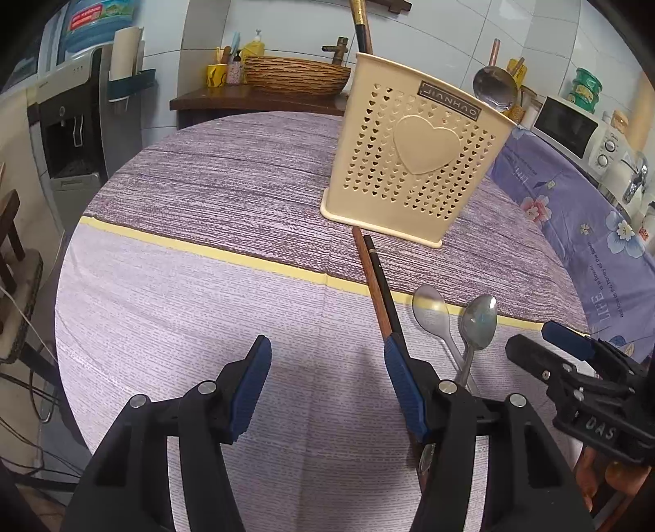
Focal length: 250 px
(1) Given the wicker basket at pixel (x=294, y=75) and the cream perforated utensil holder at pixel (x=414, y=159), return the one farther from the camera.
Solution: The wicker basket
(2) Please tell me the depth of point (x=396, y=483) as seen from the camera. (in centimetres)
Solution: 9.9 cm
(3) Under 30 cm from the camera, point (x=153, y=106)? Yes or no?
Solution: No
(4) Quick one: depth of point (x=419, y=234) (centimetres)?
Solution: 24.1 cm
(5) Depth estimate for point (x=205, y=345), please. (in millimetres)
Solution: 131 mm
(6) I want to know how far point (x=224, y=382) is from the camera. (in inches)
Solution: 3.1 in
